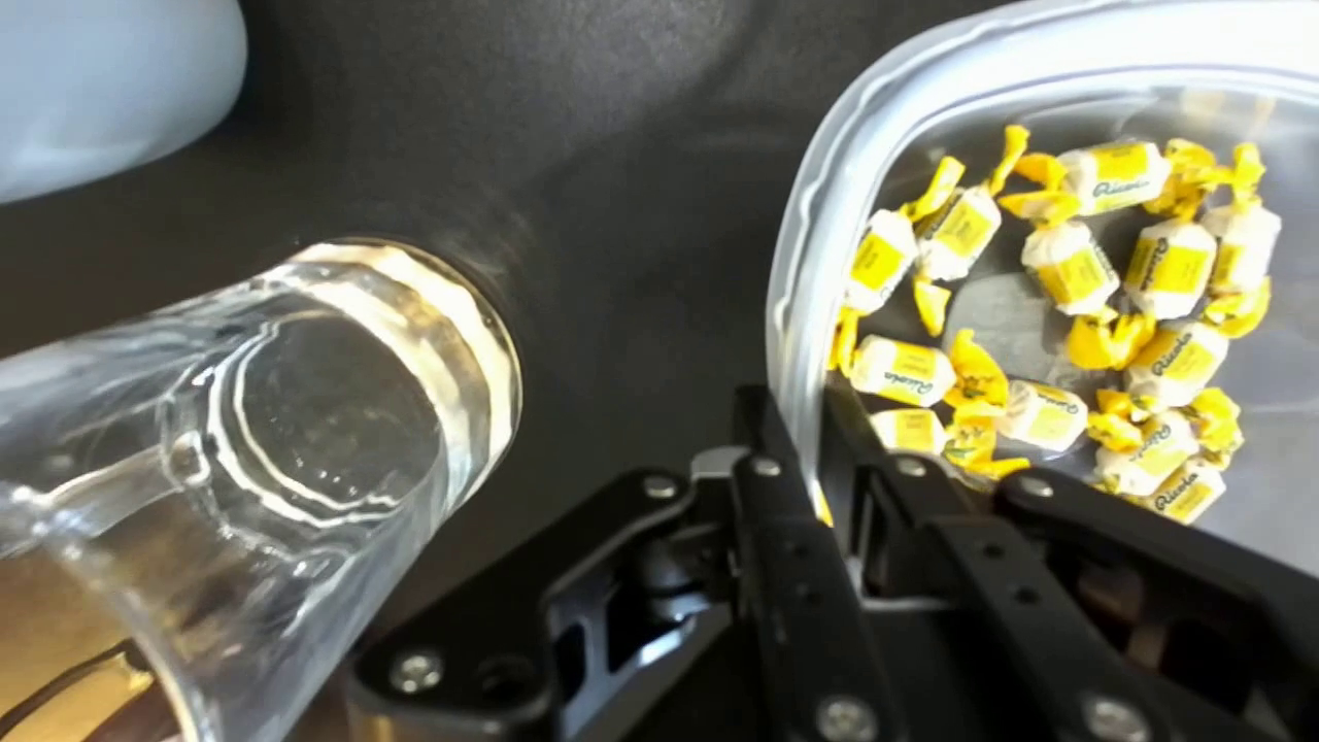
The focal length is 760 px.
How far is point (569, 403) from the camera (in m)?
0.248
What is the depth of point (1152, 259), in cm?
19.6
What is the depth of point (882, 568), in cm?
12.9
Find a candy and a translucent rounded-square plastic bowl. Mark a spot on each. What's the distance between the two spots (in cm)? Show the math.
Candy: pixel (900, 369), depth ≈ 20.7 cm
Translucent rounded-square plastic bowl: pixel (1087, 70), depth ≈ 17.2 cm
Gap in the image plane ≈ 7.5 cm
Depth gap = 20.7 - 17.2 = 3.5 cm
Total distance = √(gap in the image plane² + depth gap²) = √(7.5² + 3.5²) = 8.3 cm
